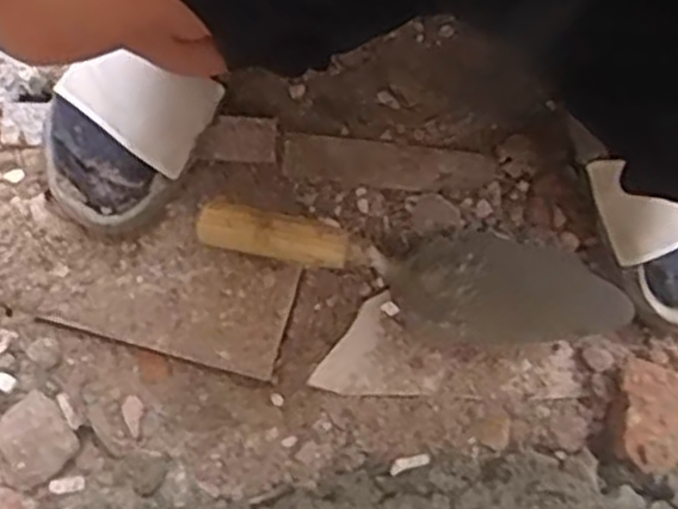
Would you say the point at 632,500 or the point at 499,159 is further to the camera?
the point at 499,159

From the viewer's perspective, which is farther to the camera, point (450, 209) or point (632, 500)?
point (450, 209)

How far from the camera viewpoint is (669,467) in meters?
0.583

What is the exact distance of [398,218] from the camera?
0.644m

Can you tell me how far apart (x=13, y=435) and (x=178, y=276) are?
157 mm

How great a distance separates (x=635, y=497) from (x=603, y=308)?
128mm

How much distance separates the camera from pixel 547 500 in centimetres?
55.5

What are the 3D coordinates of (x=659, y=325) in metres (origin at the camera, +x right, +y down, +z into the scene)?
(0.229, 0.051, 0.605)

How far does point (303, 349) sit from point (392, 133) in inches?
7.09

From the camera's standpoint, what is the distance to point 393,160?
648 mm

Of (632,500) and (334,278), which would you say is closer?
(632,500)

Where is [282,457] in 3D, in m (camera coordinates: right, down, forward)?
(-0.040, 0.144, 0.597)

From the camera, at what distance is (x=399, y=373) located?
60.4 centimetres

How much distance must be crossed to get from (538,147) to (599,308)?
0.148m

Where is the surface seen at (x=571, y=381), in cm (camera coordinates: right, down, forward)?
(17.0, 9.3, 61.7)

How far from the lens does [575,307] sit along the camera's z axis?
57.6cm

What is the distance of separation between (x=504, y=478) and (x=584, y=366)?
106mm

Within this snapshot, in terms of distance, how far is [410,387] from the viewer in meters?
0.605

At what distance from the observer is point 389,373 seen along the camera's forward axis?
604 millimetres

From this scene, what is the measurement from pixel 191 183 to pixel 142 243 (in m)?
0.059

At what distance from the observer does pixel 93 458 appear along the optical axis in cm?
60.2
